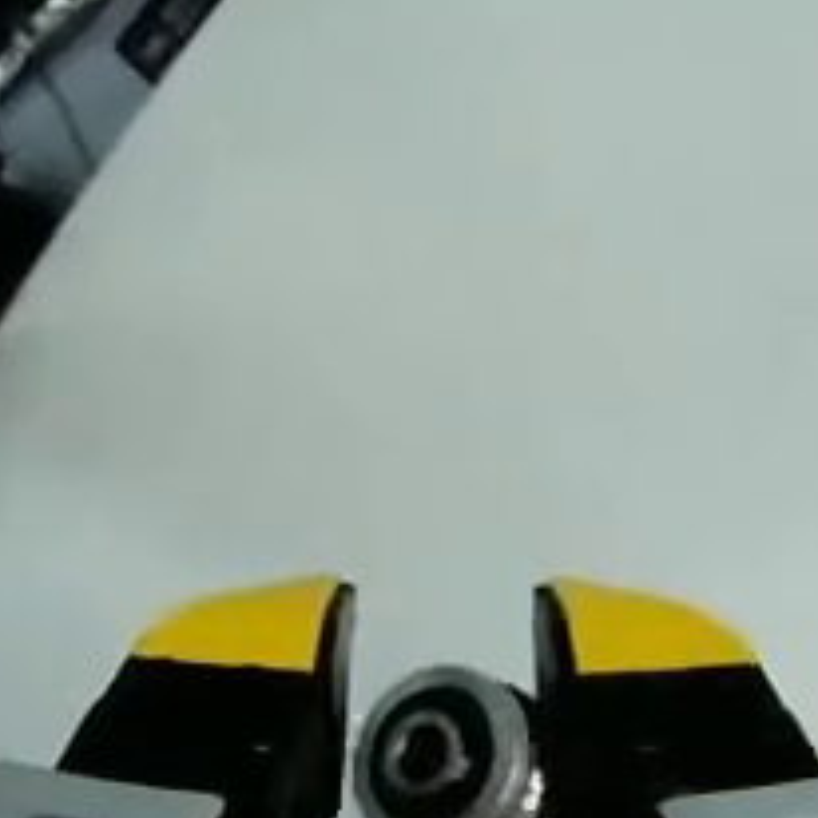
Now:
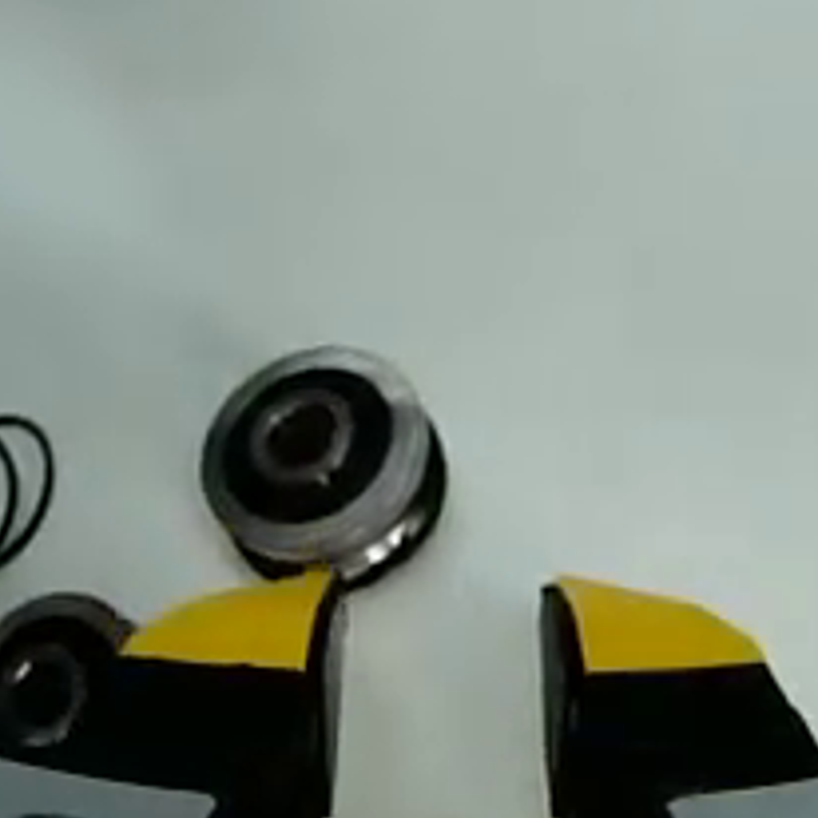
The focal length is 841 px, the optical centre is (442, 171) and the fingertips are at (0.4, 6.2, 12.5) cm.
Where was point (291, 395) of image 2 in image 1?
[403, 718]
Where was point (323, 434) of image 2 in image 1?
[439, 748]
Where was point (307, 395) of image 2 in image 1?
[415, 712]
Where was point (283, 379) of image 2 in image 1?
[392, 708]
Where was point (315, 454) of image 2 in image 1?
[438, 766]
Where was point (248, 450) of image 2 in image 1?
[385, 776]
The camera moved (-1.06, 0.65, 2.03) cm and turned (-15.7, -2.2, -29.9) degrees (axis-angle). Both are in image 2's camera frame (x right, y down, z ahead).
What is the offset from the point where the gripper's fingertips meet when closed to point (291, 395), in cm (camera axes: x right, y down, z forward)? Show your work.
Match in image 1: (403, 718)
Lens distortion: too large to triangulate
Estimated depth ≈ 14.5 cm
Right of the camera ≈ -2.7 cm
Down from the camera ≈ 4.0 cm
From the fingertips = (right, down, depth) - fingertips = (-2.7, 4.0, 14.5) - (0.4, 6.2, 12.5) = (-3.1, -2.2, 2.0) cm
Would closing now pinch that exact spot? no
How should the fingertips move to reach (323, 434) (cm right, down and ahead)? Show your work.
Match in image 1: (439, 748)
Lens distortion: too large to triangulate
Estimated depth ≈ 13.7 cm
Right of the camera ≈ -2.0 cm
Down from the camera ≈ 4.5 cm
From the fingertips = (right, down, depth) - fingertips = (-2.0, 4.5, 13.7) - (0.4, 6.2, 12.5) = (-2.4, -1.7, 1.2) cm
Would closing now pinch that exact spot? maybe
